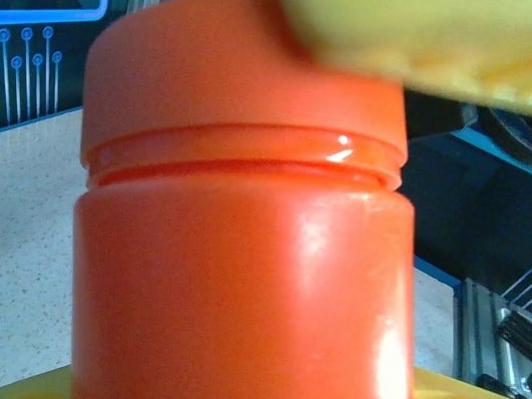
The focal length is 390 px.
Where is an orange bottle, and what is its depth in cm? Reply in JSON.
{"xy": [244, 226], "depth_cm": 4.5}
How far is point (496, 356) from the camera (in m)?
0.534
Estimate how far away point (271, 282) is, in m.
0.045
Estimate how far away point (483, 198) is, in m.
0.598
